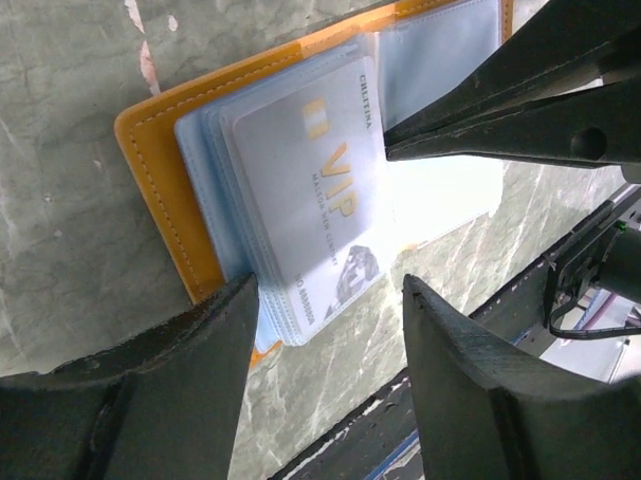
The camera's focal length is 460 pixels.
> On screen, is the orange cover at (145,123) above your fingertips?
Yes.
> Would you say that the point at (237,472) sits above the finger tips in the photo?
No.
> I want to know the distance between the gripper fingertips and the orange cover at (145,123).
The gap is 72 millimeters.
